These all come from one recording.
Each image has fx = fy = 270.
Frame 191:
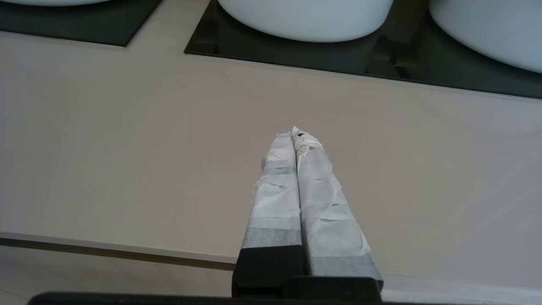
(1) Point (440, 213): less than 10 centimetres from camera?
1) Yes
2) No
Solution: 2
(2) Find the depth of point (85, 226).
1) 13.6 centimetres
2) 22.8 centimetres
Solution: 2
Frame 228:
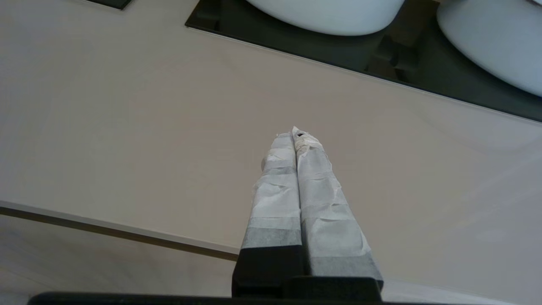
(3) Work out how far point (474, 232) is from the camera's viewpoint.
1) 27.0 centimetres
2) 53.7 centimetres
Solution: 1
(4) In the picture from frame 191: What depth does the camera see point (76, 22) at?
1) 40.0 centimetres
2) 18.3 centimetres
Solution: 1
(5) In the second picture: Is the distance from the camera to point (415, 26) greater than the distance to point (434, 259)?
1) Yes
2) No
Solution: 1
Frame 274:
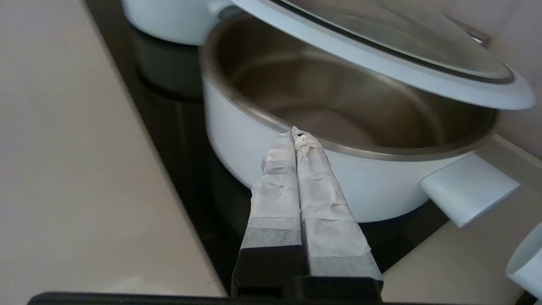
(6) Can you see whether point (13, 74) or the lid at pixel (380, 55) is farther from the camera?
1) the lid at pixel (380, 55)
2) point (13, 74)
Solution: 2
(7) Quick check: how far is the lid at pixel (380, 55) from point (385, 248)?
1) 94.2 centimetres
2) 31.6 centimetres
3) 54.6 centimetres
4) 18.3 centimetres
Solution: 4
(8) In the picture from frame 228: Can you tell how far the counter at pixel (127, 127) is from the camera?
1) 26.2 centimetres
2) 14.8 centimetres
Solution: 1
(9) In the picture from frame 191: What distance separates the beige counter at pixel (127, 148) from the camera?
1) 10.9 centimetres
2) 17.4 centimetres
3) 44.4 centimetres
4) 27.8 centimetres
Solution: 4
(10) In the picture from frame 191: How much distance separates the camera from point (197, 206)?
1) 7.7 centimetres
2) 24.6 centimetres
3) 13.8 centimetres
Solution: 2
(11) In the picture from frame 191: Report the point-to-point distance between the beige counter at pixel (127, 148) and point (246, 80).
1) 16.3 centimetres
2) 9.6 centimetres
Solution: 1
